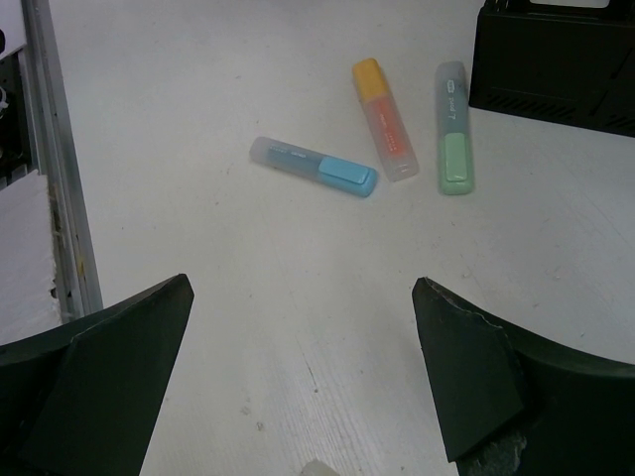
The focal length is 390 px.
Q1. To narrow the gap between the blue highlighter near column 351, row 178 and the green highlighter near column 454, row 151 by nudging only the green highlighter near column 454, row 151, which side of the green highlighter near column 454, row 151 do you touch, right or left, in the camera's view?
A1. right

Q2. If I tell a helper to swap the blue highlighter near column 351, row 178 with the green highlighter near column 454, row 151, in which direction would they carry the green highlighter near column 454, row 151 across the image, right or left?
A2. left

